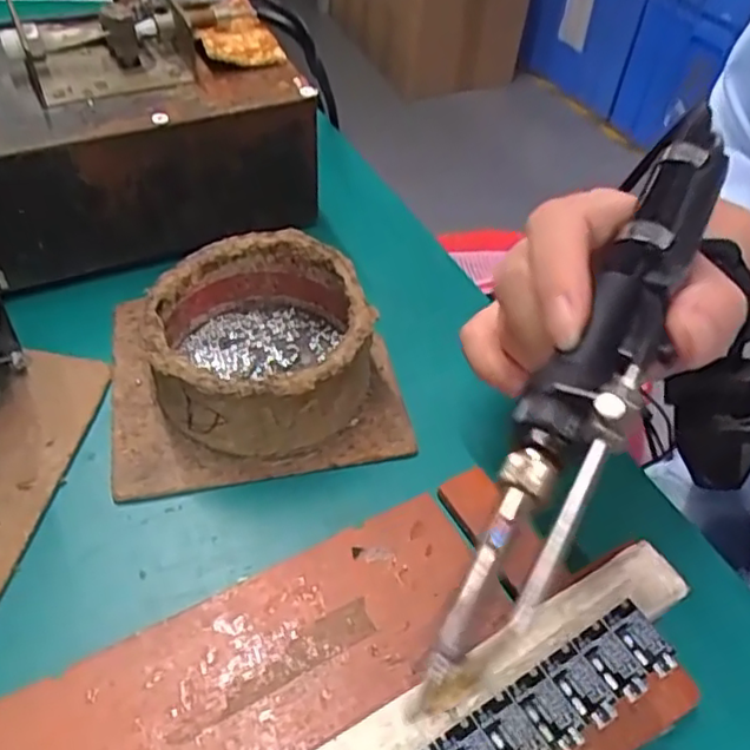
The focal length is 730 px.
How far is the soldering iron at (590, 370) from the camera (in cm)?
18.7
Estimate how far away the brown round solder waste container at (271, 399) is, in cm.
27.8
